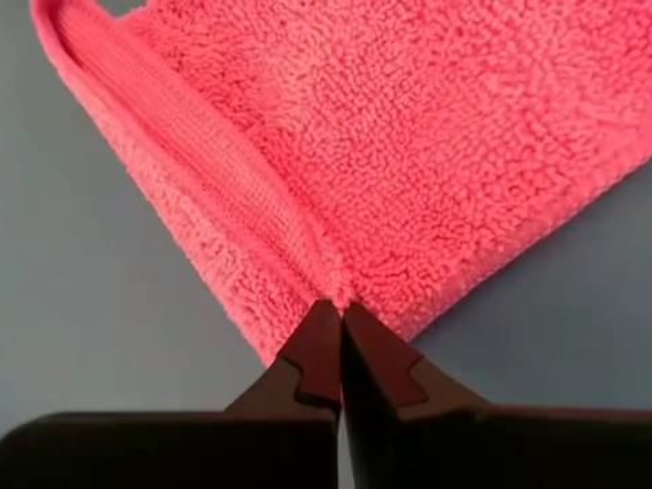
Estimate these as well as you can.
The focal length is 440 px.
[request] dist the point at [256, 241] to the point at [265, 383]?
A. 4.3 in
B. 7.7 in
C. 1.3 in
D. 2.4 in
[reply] D
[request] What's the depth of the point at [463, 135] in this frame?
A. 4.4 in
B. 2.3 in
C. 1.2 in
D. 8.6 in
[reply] A
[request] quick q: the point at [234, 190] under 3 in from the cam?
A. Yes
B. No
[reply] B
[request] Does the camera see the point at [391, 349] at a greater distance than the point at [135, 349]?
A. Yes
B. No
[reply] B
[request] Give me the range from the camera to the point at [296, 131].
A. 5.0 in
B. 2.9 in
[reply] A
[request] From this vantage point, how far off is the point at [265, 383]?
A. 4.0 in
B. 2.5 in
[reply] B
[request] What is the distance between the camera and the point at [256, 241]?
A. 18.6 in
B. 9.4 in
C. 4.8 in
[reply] C
